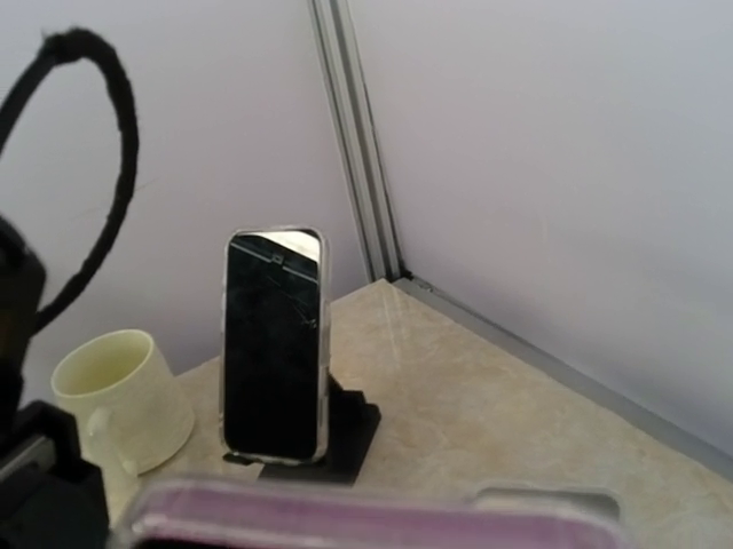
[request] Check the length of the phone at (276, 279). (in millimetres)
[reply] Roughly 148 mm.
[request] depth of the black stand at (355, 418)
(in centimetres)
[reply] The depth is 43.9 cm.
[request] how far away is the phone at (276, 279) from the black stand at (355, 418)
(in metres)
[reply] Roughly 0.138 m in a straight line.
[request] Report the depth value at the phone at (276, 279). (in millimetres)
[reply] The camera is 367 mm from the phone at (276, 279).
